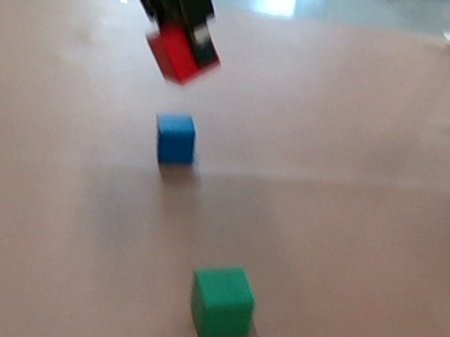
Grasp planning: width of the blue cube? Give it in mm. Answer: 51
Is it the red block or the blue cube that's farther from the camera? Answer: blue cube
